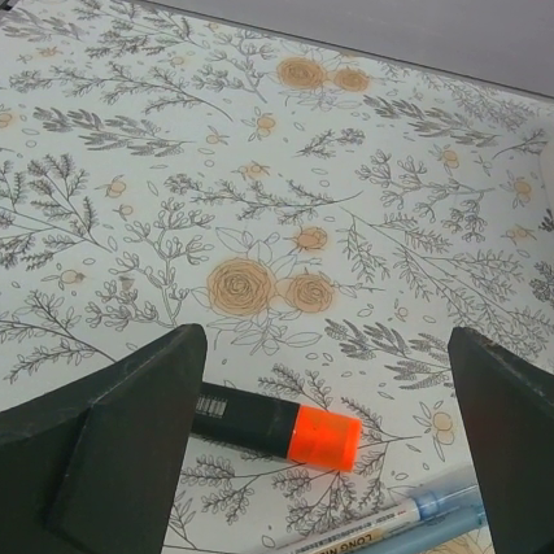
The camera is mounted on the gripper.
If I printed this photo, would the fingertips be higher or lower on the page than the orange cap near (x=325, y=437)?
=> Higher.
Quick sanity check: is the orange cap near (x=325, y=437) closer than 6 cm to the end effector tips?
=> No.
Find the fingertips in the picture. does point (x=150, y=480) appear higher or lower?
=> Lower.
